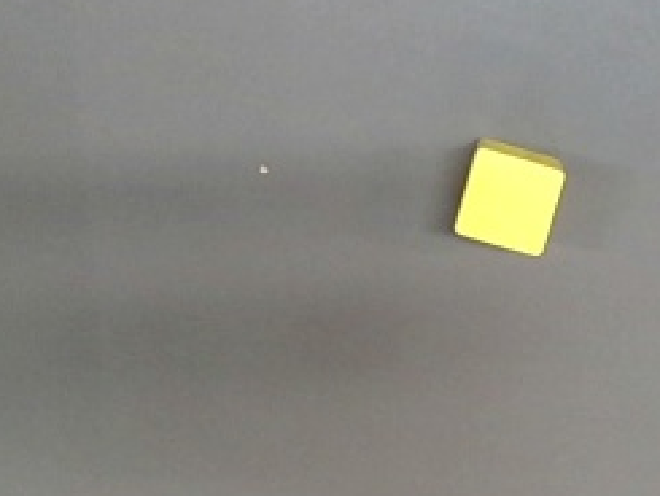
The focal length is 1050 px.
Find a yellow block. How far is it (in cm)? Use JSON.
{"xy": [515, 184], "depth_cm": 55.7}
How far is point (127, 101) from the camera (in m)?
0.610
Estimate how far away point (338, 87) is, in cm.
60.4
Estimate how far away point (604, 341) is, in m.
0.616
